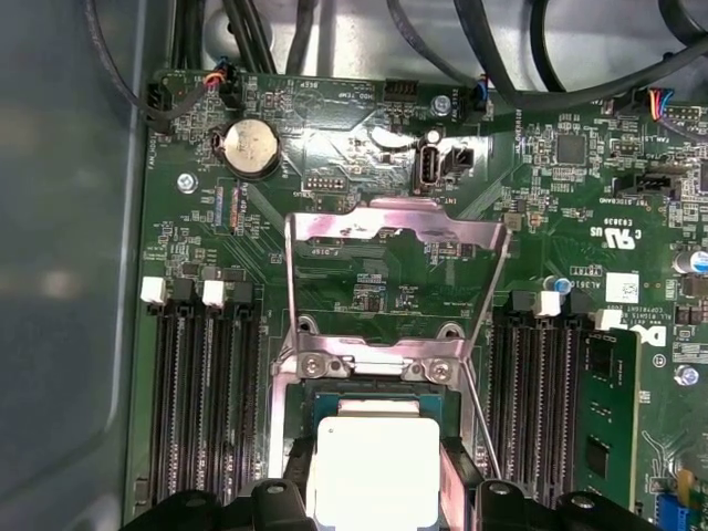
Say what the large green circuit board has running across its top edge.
Black cables run across the top edge of the green circuit board.

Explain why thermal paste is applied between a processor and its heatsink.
It fills tiny air gaps so heat passes more easily from the processor to the heatsink.

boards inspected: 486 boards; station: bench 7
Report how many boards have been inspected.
486 boards

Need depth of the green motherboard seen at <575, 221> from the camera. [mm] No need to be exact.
168 millimetres

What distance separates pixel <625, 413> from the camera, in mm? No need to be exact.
137 millimetres

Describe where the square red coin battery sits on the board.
The coin battery is round and silvery, not square and red, and it sits near the upper left of the board.

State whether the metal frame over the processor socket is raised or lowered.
raised

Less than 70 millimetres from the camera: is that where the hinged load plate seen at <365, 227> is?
No

